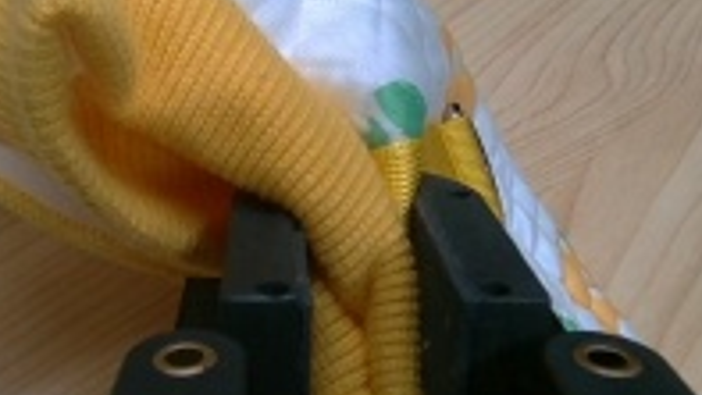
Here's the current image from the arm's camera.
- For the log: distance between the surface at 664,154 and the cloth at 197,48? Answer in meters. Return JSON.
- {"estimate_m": 0.208}
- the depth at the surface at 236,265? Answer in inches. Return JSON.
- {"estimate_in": 3.2}
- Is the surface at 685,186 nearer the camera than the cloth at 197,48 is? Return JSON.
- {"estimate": false}
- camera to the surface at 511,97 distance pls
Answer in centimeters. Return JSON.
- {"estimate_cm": 25.9}
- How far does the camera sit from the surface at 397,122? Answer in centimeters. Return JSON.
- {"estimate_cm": 11.2}
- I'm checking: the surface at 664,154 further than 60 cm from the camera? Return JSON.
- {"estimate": false}
